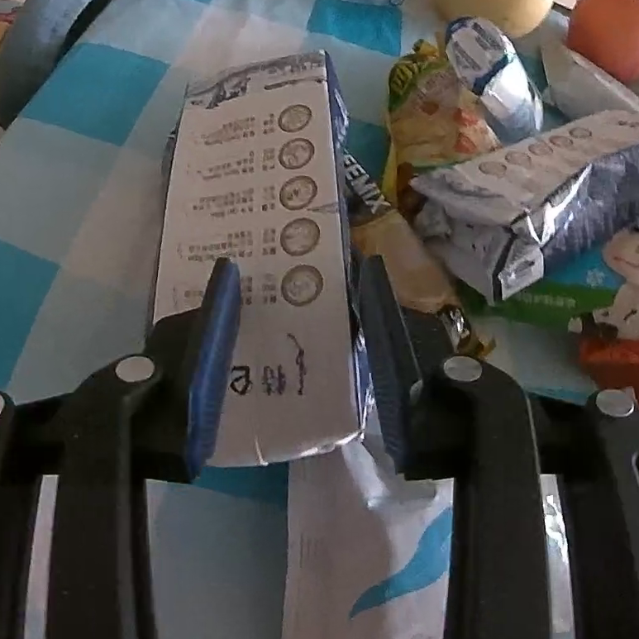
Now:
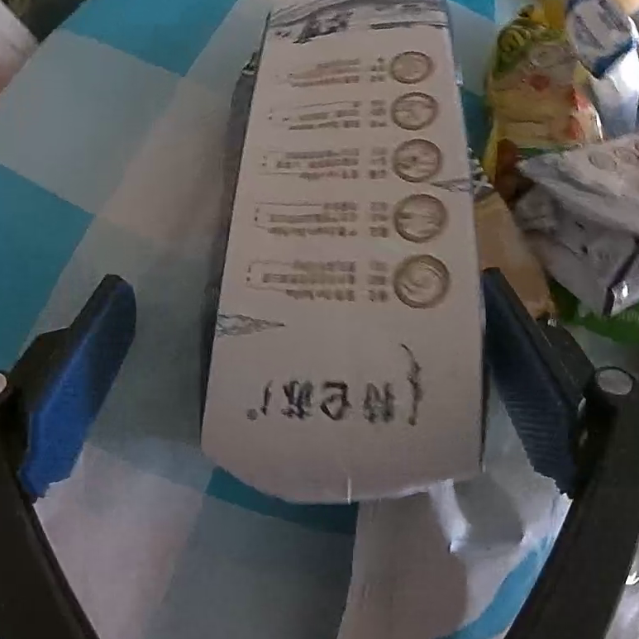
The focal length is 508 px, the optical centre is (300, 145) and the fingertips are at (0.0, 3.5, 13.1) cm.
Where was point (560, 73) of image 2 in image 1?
[447, 97]
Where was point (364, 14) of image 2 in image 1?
[260, 78]
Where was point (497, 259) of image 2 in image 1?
[394, 265]
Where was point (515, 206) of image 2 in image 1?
[414, 218]
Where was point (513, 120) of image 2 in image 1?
[408, 144]
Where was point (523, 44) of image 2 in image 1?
[412, 76]
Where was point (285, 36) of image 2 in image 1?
[199, 104]
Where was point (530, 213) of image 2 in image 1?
[426, 222]
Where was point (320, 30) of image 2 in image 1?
[225, 96]
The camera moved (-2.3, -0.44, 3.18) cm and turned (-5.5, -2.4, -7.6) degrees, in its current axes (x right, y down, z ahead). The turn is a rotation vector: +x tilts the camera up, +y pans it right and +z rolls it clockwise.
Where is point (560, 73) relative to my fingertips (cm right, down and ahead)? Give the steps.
In image 1: (447, 97)
Lens distortion: too large to triangulate
Depth by eye ≈ 16.7 cm
Right of the camera ≈ 9.5 cm
Down from the camera ≈ -2.6 cm
Offset = (right, down, depth) - fingertips = (9.5, -2.6, 16.7) - (0.0, 3.5, 13.1) = (9.5, -6.1, 3.6) cm
Would closing now pinch that exact spot? no
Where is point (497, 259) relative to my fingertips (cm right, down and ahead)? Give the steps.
In image 1: (394, 265)
Lens distortion: too large to triangulate
Depth by eye ≈ 14.2 cm
Right of the camera ≈ 5.9 cm
Down from the camera ≈ 3.4 cm
Offset = (right, down, depth) - fingertips = (5.9, 3.4, 14.2) - (0.0, 3.5, 13.1) = (5.9, -0.1, 1.1) cm
Would closing now pinch that exact spot? no
